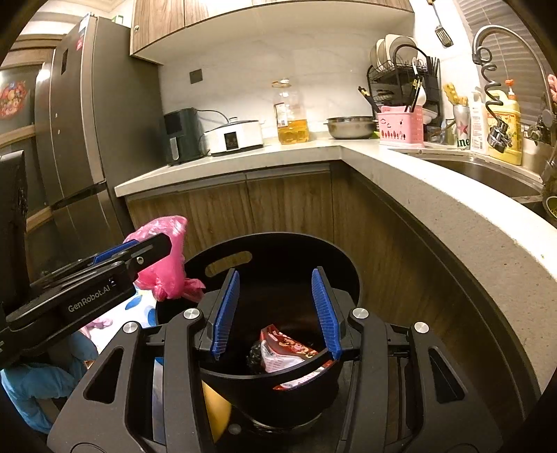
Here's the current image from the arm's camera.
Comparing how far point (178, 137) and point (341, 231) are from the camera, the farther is point (178, 137).
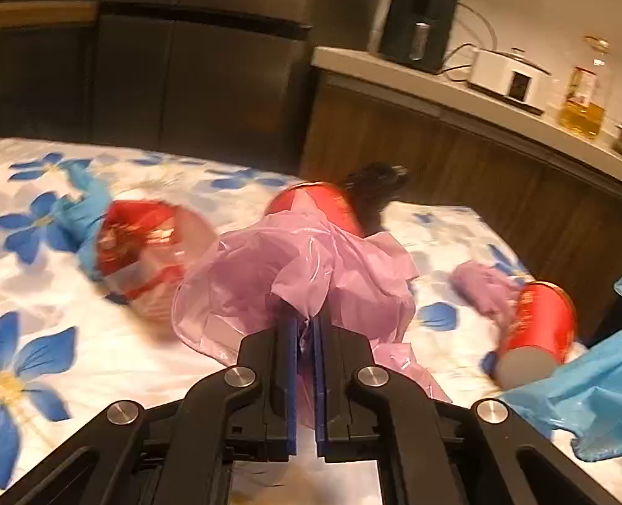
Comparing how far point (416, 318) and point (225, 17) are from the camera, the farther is point (225, 17).
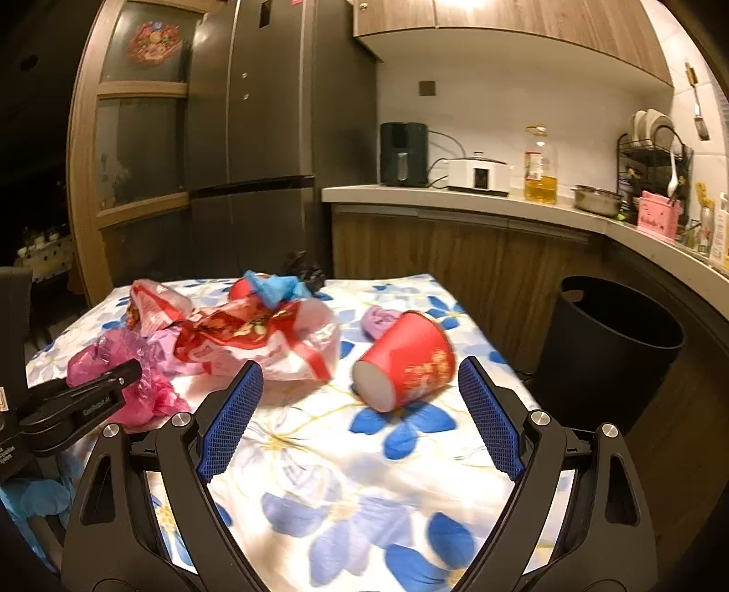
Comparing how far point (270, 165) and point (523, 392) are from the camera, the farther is point (270, 165).
